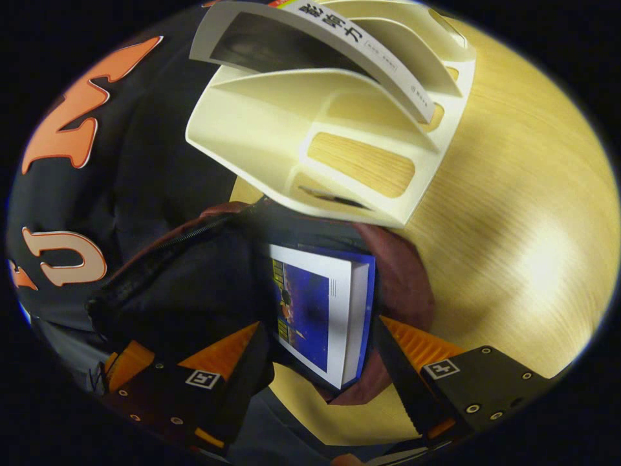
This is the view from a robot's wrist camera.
**So how far away from us is the spot at (381, 290) in this picture?**
That's 14.9 centimetres.

**So how far away from us is the spot at (309, 165) in this picture?**
About 27.8 centimetres.

**From the camera's point of view, how much farther is the spot at (166, 127) than the spot at (413, 331)?**
I'd say 19.0 centimetres.

